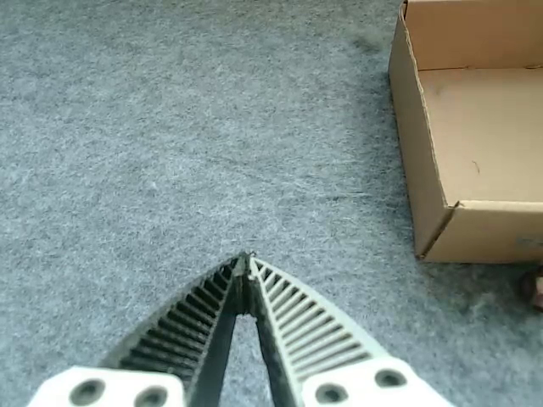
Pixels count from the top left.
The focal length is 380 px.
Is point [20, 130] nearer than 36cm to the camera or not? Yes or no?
Yes.
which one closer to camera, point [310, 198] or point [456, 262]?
I'd say point [456, 262].
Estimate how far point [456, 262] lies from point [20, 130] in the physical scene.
29.9cm
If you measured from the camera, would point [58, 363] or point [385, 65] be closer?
point [58, 363]
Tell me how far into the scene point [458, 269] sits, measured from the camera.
Maybe 19.4cm.
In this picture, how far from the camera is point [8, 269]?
Close to 21.7cm.
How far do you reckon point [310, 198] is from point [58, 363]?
roughly 15.5cm
